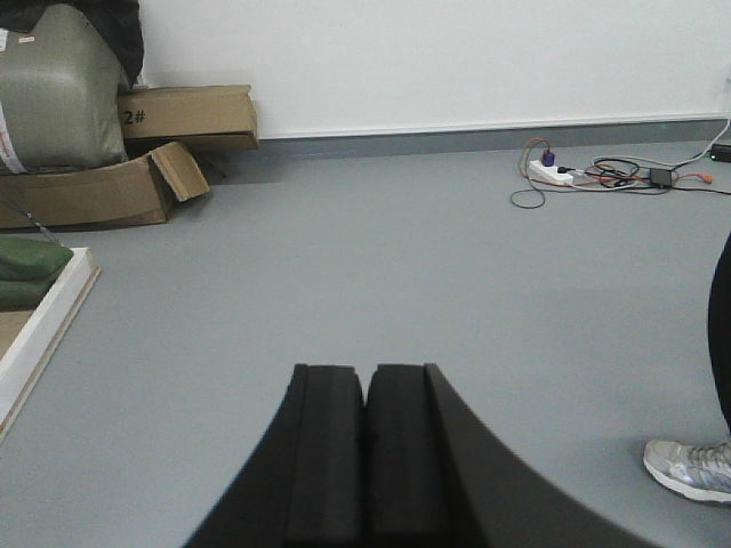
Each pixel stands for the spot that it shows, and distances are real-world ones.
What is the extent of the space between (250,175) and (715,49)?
6.878 feet

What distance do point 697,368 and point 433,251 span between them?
820 millimetres

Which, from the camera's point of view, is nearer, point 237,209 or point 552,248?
point 552,248

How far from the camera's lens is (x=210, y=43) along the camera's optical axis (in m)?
2.326

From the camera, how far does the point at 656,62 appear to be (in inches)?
98.41

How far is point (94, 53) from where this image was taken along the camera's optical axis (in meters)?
1.995

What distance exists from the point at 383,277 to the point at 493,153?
44.95 inches

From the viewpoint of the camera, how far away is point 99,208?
202.5 cm

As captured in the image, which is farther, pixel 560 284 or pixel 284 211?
pixel 284 211

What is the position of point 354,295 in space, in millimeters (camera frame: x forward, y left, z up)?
(1704, 28, -123)

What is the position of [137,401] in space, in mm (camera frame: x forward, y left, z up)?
(1358, 538, -351)

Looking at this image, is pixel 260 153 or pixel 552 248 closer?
pixel 552 248

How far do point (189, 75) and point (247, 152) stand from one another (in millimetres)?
405

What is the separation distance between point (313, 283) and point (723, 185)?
1.720m

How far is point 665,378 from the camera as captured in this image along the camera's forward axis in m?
1.383

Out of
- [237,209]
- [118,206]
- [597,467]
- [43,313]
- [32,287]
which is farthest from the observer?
[237,209]

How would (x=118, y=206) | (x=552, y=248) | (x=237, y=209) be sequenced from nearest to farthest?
(x=552, y=248) → (x=118, y=206) → (x=237, y=209)

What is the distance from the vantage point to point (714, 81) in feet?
8.434

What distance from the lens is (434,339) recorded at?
152.4 cm

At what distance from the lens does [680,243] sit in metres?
1.913

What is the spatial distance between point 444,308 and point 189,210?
112.8 centimetres

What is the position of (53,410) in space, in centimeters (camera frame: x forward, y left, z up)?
(133.9, 72.7, -36.7)

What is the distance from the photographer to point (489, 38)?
238.7cm
